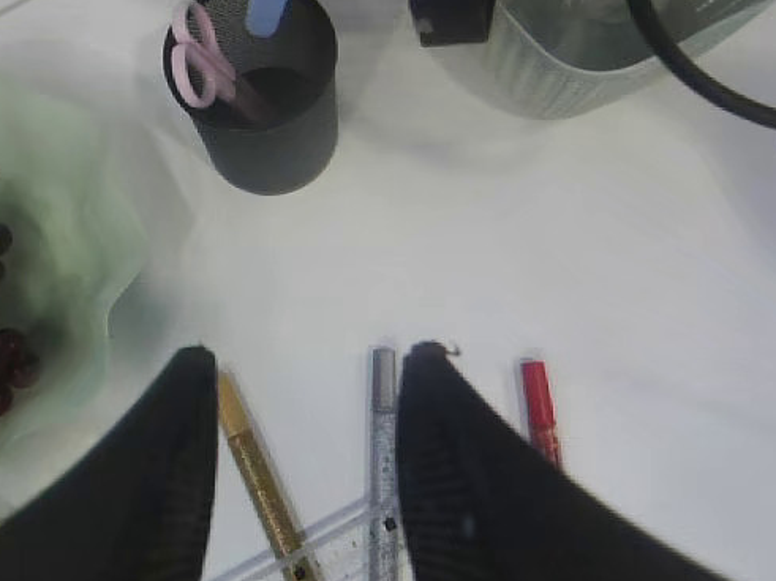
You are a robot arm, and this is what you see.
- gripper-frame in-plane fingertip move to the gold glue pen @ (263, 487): 20mm left, 210mm down.
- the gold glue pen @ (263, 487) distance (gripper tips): 304mm.
